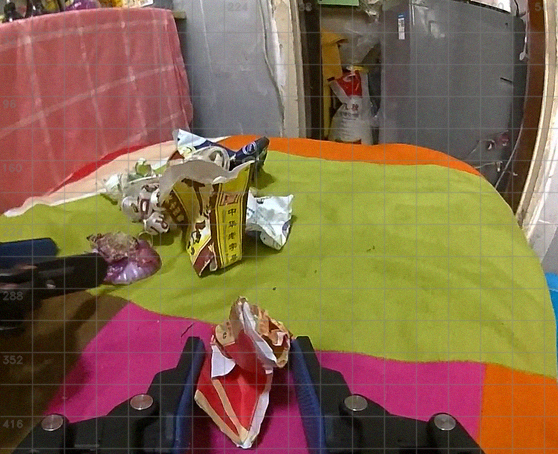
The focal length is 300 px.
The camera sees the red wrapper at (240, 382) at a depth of 96 millimetres.
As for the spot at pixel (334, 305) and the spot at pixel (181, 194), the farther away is the spot at pixel (181, 194).
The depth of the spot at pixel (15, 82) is 224 millimetres.
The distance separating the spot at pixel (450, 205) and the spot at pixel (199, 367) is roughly 195 millimetres.
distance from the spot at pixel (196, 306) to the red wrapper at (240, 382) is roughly 54 millimetres
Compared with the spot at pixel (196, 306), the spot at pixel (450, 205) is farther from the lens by 56 millimetres.
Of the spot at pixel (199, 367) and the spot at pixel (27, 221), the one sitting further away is the spot at pixel (27, 221).
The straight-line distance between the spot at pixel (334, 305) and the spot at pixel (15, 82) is 403 millimetres.
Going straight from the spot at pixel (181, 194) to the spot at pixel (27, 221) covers 170 millimetres.
